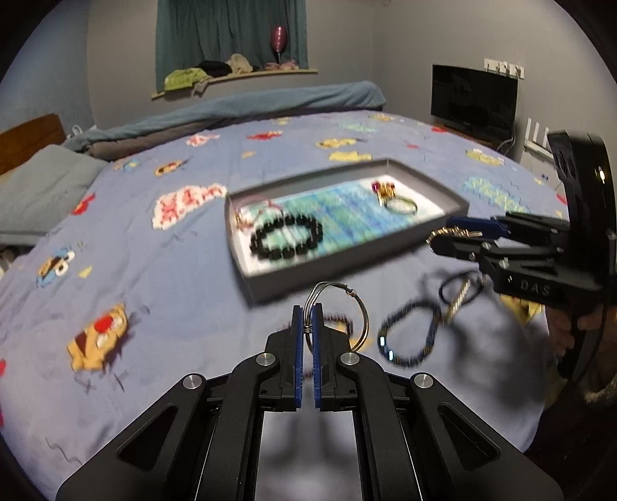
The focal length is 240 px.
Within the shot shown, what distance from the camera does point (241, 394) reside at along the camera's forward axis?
5.6cm

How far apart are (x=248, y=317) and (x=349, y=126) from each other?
2.632 ft

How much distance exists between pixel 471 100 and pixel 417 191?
1453mm

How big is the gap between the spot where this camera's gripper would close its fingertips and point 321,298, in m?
0.08

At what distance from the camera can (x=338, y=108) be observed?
3.598 ft

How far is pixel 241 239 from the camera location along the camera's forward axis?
29.5cm

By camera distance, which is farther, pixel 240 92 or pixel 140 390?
pixel 240 92

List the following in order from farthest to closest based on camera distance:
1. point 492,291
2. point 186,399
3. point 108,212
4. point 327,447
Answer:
1. point 108,212
2. point 492,291
3. point 327,447
4. point 186,399

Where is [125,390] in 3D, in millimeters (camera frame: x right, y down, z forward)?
(-152, 113, 129)

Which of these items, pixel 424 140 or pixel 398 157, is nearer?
pixel 398 157

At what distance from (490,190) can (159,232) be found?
2.016 feet

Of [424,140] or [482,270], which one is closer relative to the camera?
[482,270]

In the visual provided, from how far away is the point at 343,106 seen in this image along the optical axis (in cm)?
109.3

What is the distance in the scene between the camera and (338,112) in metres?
1.09

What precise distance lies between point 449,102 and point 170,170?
175.8cm

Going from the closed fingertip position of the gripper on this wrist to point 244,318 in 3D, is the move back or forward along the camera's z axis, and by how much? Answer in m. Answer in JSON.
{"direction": "forward", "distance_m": 0.072}

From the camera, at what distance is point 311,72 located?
1.87 meters

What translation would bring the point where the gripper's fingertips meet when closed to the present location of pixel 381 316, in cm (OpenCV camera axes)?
(6.3, 1.9, 6.3)

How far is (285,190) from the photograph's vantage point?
360mm

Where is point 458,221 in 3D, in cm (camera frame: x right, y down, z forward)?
(13.7, -3.0, 18.5)

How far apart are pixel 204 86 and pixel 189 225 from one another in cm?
206.8

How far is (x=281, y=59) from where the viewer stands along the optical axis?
201.7cm

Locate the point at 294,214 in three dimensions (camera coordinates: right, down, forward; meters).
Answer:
(-0.020, -0.057, 0.330)

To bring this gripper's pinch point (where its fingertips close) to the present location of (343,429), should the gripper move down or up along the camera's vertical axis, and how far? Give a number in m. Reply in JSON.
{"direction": "down", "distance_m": 0.085}

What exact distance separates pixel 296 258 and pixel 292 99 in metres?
1.12

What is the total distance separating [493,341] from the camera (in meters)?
0.16

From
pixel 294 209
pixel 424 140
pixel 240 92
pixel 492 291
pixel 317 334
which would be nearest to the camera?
pixel 317 334
